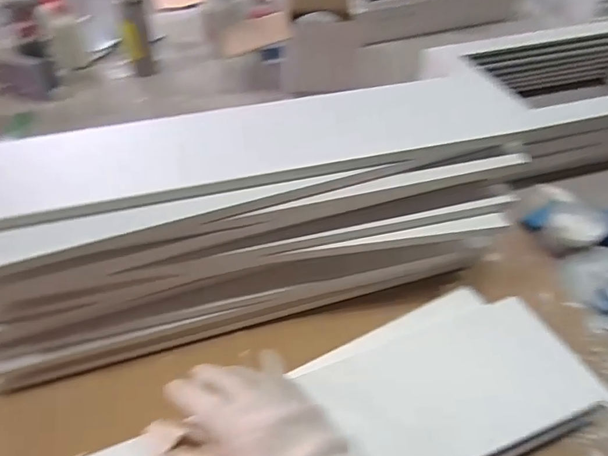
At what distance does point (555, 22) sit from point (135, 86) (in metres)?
1.103

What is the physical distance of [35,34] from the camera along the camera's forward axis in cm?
81.6

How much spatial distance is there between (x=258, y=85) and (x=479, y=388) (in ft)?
2.215

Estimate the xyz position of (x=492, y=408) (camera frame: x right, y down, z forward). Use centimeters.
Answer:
(16.5, 16.1, 40.5)

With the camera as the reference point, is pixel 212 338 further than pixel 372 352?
Yes

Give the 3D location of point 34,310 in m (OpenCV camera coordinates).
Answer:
(-0.268, 0.081, 0.409)

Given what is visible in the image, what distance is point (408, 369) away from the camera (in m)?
0.407

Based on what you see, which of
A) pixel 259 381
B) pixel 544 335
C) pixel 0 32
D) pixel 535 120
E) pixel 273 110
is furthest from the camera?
pixel 0 32

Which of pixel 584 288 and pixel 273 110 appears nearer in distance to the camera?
pixel 584 288

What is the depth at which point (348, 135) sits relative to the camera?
864 millimetres

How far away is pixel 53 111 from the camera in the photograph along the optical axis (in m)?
0.812

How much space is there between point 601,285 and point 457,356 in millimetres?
247

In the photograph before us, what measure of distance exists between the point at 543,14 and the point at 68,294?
4.581ft

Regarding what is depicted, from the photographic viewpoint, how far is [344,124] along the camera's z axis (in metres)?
0.860

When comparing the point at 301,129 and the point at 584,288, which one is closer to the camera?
the point at 584,288

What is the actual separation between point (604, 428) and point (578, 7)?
45.01 inches

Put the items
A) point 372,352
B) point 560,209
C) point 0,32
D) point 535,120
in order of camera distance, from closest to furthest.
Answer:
point 372,352, point 560,209, point 535,120, point 0,32

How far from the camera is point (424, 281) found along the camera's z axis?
0.587 metres

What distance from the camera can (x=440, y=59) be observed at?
2.661 feet

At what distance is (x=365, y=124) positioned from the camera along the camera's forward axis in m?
0.858

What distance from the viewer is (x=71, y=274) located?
438mm

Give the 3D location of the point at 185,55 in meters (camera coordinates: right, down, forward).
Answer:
(-0.255, -0.362, 0.961)

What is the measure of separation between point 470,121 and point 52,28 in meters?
0.831
